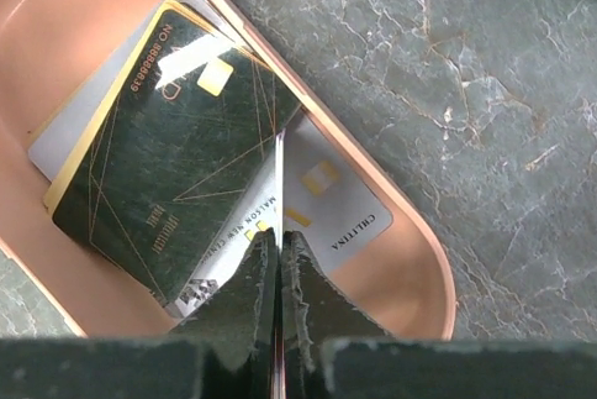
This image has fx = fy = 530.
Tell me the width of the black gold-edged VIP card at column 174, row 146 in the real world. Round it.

~6 cm

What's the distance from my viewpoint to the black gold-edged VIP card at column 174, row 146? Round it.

~18 cm

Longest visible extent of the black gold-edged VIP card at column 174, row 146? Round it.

~8 cm

